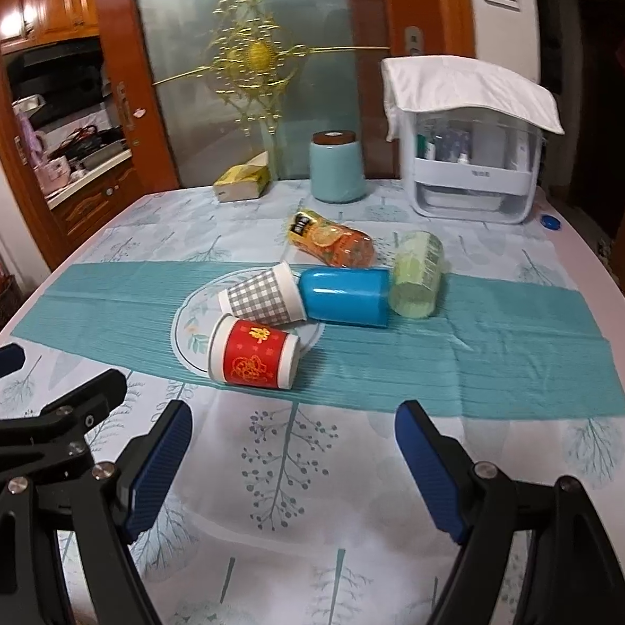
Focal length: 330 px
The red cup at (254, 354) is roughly 8 cm across.
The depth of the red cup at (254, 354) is 29 cm.
